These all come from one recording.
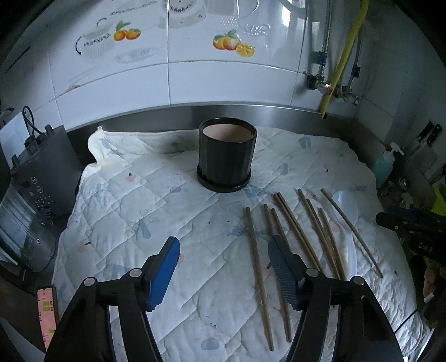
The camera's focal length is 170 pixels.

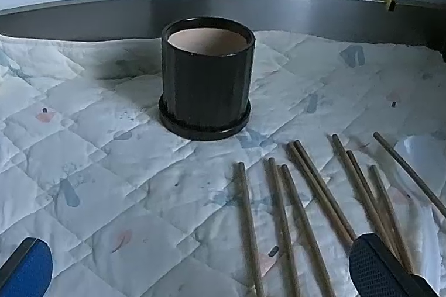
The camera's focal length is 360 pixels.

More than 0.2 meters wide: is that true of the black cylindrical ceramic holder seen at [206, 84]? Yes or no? no
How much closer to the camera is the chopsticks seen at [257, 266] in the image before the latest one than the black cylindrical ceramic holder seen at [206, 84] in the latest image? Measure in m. 0.142 meters
